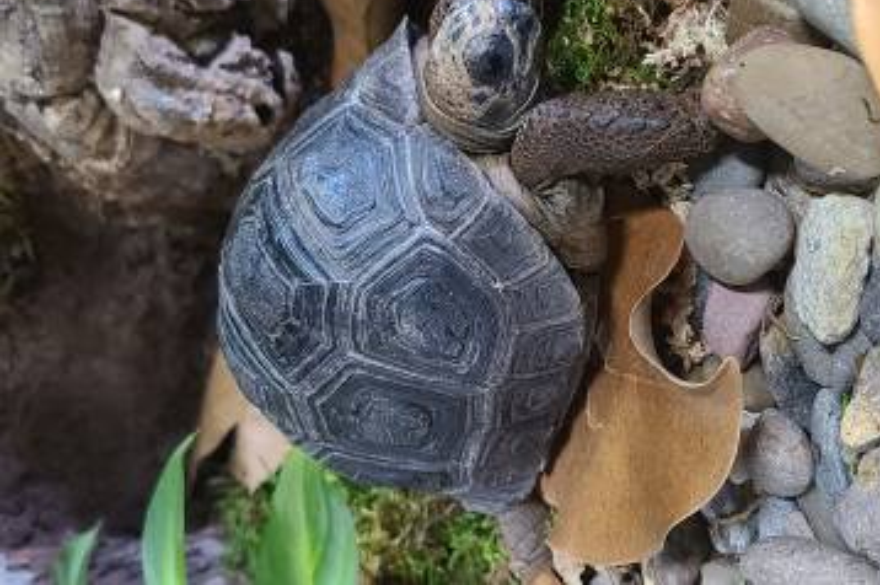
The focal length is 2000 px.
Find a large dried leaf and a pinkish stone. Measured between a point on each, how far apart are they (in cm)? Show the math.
Large dried leaf: pixel (640, 419), depth ≈ 58.7 cm
Pinkish stone: pixel (736, 318), depth ≈ 56.9 cm
Offset in the image plane ≈ 4.0 cm
Depth offset = 58.7 - 56.9 = 1.8 cm
Straight-line distance = sqrt(offset in the image plane^2 + depth offset^2) = sqrt(4.0^2 + 1.8^2) = 4.4 cm
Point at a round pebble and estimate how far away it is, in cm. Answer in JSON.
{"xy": [817, 109], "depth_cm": 51.7}
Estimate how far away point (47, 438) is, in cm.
75.2
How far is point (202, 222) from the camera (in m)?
0.737
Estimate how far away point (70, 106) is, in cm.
63.6
